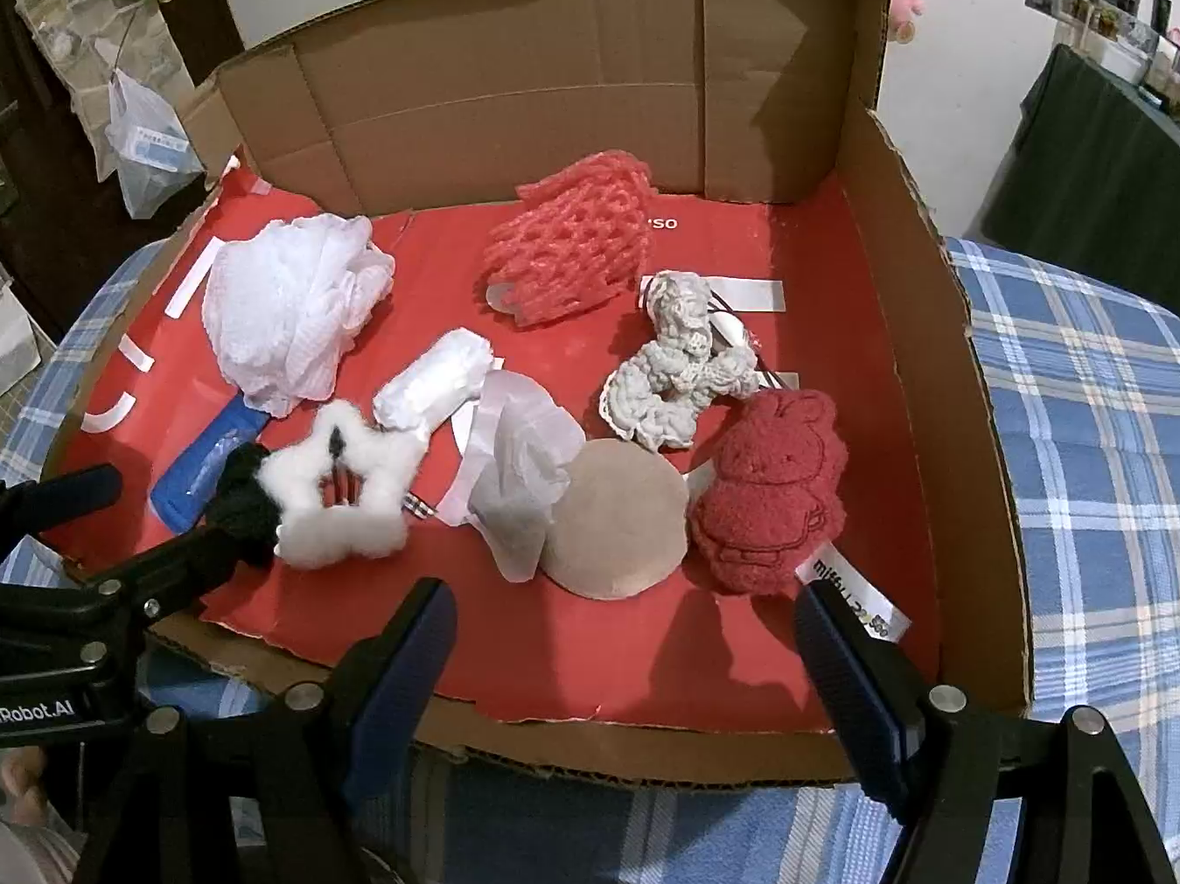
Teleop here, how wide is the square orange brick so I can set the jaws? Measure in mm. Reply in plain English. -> I can't see the square orange brick here.
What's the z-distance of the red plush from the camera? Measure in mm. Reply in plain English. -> It's about 146 mm away.
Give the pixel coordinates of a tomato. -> I can't answer that: there isn't a tomato in the photo.
